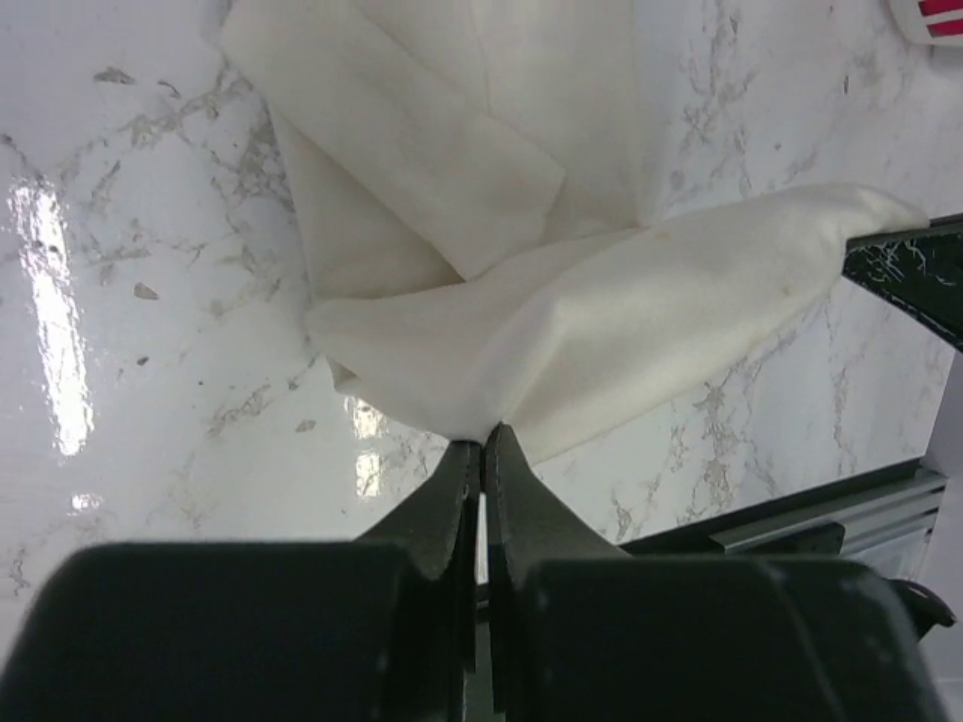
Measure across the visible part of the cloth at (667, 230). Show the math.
Real size ≈ 24.8 cm
Opposite edges: (301, 230), (880, 230)
Apparent size = 880 - 301 = 579 px
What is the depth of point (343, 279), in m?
0.303
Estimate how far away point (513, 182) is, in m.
0.328
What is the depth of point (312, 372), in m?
0.318
